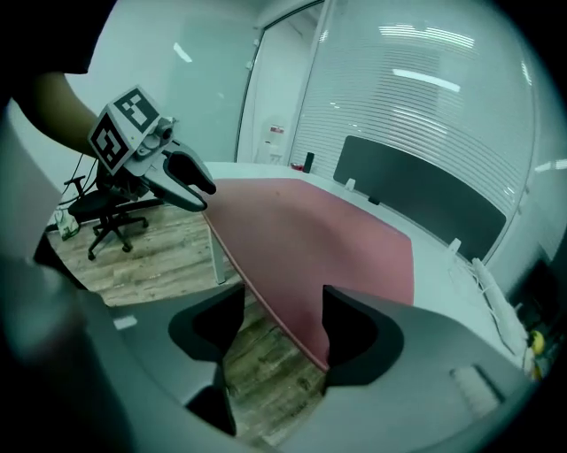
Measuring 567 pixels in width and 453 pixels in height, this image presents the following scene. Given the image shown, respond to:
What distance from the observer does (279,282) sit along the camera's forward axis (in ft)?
0.36

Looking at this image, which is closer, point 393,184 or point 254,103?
point 393,184

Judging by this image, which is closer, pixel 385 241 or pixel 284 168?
pixel 385 241

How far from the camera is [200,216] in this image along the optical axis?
1429 millimetres

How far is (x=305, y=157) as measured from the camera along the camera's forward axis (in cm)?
79.9

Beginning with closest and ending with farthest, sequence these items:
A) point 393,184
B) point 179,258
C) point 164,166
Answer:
1. point 164,166
2. point 393,184
3. point 179,258

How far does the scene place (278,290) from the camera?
10.8 cm

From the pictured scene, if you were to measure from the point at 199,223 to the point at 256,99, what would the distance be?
180.4 centimetres

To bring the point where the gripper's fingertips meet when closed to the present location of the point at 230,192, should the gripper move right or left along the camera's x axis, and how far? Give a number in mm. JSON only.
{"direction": "left", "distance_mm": 83}

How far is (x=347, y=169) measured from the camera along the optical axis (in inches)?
23.18

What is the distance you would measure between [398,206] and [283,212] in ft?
1.81

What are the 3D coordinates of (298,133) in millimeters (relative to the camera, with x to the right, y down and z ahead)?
(98, -572, 788)

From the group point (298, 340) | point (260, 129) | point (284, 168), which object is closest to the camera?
point (298, 340)

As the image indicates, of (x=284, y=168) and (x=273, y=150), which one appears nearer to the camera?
(x=284, y=168)

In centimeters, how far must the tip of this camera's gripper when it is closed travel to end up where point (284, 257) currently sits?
3.0

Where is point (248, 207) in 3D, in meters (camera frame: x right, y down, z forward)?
(-0.048, -0.018, 0.183)

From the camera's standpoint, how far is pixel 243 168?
516 millimetres

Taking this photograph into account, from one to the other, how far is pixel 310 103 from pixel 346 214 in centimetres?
82.6

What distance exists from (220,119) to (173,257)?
4.814 feet

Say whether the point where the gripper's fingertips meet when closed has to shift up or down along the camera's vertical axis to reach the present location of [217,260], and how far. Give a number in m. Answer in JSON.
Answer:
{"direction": "down", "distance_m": 0.184}

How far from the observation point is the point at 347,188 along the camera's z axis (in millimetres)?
600

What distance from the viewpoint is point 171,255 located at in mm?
900

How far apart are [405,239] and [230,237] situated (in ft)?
1.25

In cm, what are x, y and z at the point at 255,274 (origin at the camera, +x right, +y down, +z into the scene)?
(-2.4, 4.8, 11.1)

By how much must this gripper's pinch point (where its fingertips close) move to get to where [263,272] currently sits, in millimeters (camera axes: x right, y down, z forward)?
(-11, -7, 8)

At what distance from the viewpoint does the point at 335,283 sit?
0.12m

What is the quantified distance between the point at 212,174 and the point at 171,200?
10.18 inches
